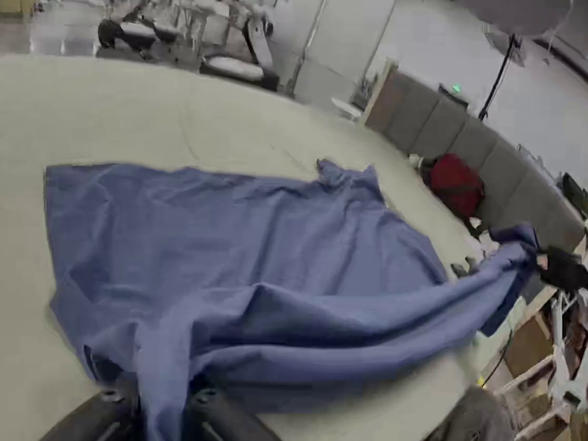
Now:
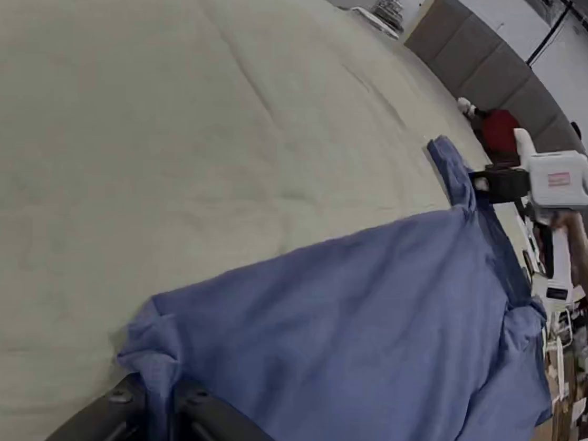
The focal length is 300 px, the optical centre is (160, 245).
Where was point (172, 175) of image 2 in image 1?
[149, 183]
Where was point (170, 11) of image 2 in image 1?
[159, 118]
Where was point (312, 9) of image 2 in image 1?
[268, 107]
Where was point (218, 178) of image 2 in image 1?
[168, 185]
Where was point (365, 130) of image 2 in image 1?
[268, 173]
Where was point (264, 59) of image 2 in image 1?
[208, 142]
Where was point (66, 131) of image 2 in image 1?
[108, 166]
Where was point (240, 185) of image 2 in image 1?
[177, 188]
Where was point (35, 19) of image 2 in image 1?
[88, 119]
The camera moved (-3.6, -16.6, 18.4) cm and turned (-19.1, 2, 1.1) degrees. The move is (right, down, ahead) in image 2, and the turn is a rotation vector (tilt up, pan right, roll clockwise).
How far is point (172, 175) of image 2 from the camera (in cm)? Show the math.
In image 1: (149, 183)
Lens distortion: small
Without the rotation = (149, 183) rotated by (19.1, -2, -1.1) degrees = (134, 66)
Parallax in y = 66 − 175 = -109 px
Pixels from centre = 66 − 245 = -179 px
Depth = (focal length × move down − pixels from centre × move ahead) ÷ parallax = (300 × (-16.6) − (-179) × 18.4) ÷ (-109) = (-4980 − (-3293.6)) ÷ (-109) = -1686.4 ÷ (-109) = 15.5 cm
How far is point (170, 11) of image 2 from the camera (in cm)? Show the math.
In image 1: (159, 118)
Lens distortion: too large to triangulate
Depth by eye ≈ 25.4 cm
